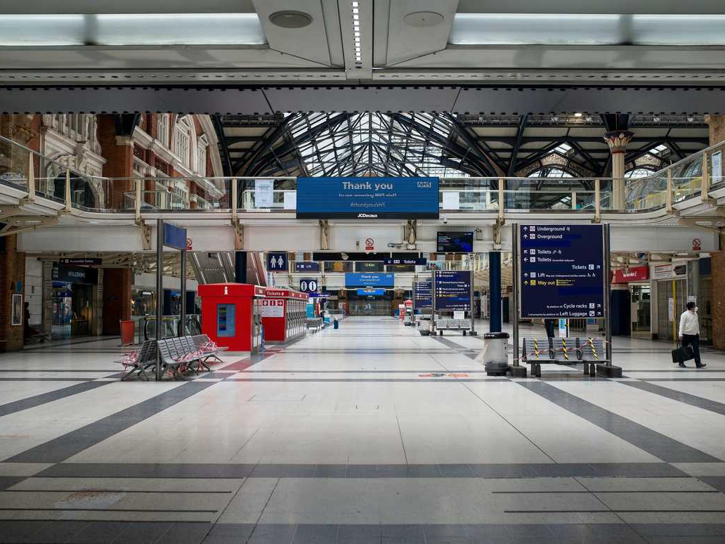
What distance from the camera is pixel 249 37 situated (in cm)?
443

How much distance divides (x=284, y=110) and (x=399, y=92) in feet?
3.82

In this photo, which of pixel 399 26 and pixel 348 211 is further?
pixel 348 211

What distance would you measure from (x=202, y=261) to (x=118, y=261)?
3892 millimetres

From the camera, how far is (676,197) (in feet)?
54.1

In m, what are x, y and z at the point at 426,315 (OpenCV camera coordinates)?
(4.23, 2.88, 40.64)

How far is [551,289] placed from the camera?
43.2 feet

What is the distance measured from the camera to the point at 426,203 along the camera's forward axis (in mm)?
19039

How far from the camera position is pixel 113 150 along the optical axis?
29.4 m

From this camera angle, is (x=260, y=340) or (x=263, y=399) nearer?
(x=263, y=399)

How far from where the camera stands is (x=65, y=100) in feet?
18.5

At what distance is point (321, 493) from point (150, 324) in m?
21.3

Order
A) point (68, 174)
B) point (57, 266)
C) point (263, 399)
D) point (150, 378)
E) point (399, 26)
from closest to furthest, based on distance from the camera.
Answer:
point (399, 26), point (263, 399), point (150, 378), point (68, 174), point (57, 266)

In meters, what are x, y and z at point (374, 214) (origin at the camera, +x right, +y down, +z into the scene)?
(0.38, -1.79, 18.84)

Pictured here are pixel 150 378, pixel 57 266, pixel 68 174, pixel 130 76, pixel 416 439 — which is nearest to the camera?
pixel 130 76

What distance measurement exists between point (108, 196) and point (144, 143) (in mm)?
14110

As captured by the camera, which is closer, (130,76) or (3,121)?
(130,76)

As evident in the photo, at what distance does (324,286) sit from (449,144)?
1863 centimetres

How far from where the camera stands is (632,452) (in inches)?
255

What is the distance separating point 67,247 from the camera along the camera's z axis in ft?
67.0

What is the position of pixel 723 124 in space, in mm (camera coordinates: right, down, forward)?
(11729, -4798, 19696)

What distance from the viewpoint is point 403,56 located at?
4559 mm

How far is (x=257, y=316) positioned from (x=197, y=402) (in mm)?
10617
